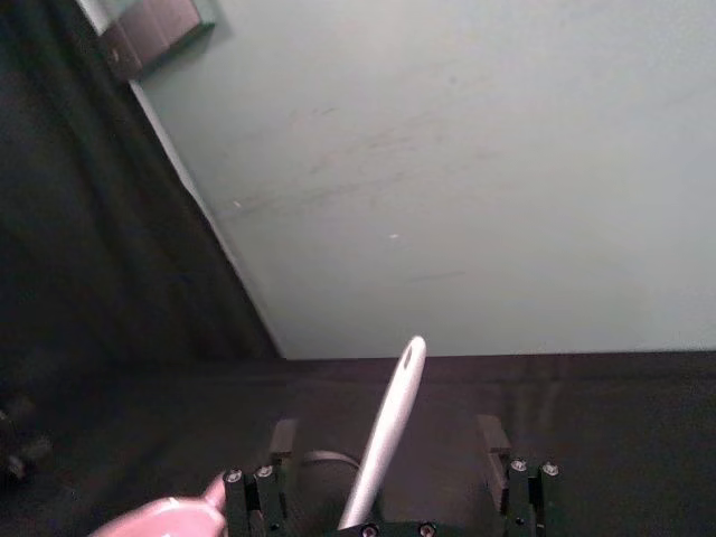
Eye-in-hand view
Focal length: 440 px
> Estimate how far from the lens pixel (194, 41) is. Report lengths in inches. Reply in plain English.
It's 29.5 in away.
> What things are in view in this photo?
There is a pale grey surface, dark cloth, a shiny utensil handle, a pink object, a brownish block-like object and black gripper parts with screws.
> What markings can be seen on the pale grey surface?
It has faint smudges and scuffs, along with a few small white specks.
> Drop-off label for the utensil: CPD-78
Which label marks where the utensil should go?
CPD-78
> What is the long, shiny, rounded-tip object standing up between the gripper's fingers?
It looks like the handle of a metal utensil, such as a spoon.
> Let me know the depth of pixel (628, 69). Report lengths in inches. Reply in plain English.
Estimated at 20.1 in.
> Guess how far pixel (433, 229) is from the lens. Report lengths in inches. Reply in plain English.
Approximately 29.2 in.
